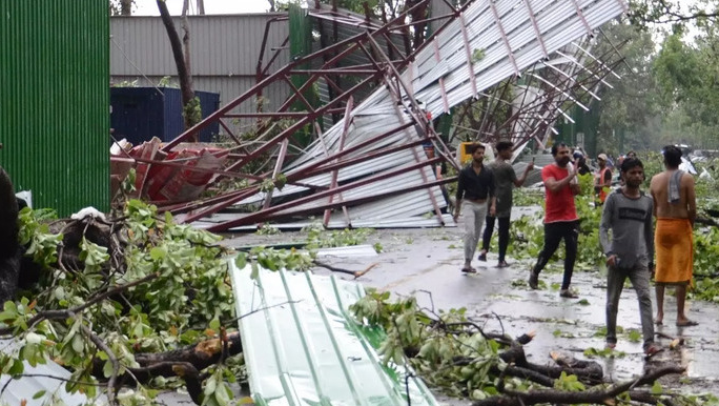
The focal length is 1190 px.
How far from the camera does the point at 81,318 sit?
6.07 metres

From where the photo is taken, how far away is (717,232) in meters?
17.3

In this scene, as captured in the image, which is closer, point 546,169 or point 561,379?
point 561,379

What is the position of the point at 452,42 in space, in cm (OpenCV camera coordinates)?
(181, -312, 2304)

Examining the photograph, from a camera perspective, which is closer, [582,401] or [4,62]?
[582,401]

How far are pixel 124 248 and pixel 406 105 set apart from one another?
1254 cm

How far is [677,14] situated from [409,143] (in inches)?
617

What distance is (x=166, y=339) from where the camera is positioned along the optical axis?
8340mm

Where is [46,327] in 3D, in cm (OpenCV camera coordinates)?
(-144, 57, 550)

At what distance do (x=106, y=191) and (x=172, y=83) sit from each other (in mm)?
23563

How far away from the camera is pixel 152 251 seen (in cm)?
925

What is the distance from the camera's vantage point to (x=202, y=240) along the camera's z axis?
987 centimetres

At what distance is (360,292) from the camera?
975cm

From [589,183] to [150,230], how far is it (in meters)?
19.7

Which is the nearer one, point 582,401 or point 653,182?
point 582,401

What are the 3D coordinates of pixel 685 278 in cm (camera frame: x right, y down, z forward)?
(320, 73, 1177)

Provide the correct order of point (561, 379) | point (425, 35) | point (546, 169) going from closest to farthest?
1. point (561, 379)
2. point (546, 169)
3. point (425, 35)

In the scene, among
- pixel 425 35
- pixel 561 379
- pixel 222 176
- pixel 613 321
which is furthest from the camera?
pixel 425 35

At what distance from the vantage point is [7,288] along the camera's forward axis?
26.4ft

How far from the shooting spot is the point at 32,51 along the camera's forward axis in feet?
40.3

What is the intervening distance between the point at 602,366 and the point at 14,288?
4613 mm

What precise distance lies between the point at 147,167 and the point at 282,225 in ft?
8.26

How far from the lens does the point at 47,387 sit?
6084 millimetres
